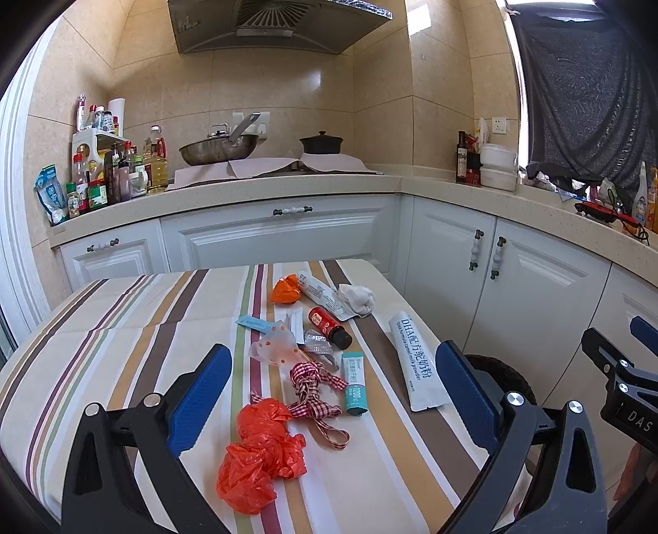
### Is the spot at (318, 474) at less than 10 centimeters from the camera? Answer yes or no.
no

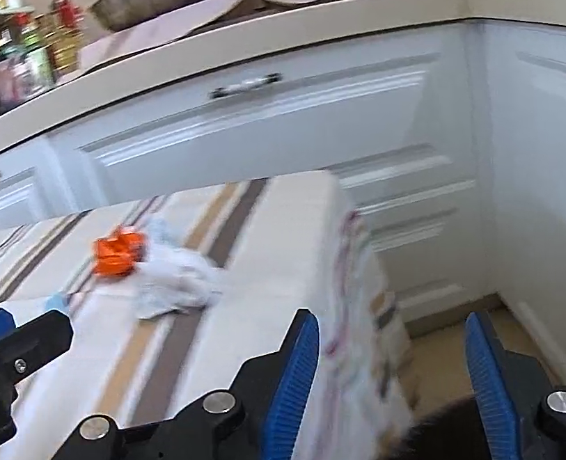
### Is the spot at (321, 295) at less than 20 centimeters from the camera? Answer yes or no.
no

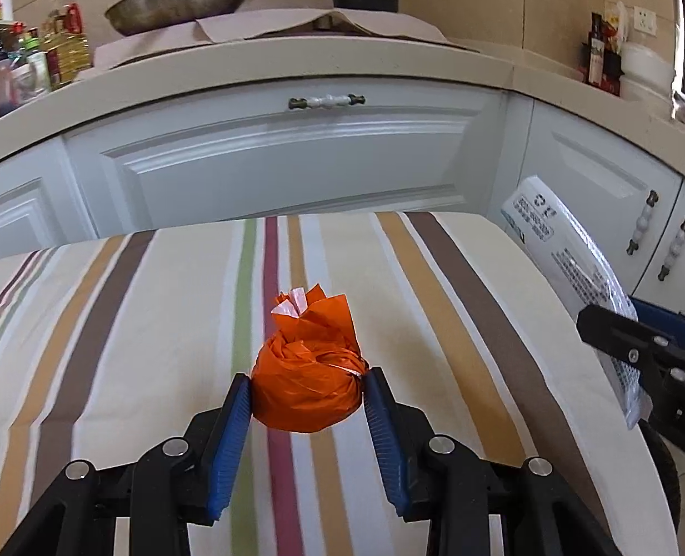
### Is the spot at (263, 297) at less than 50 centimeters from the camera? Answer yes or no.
yes

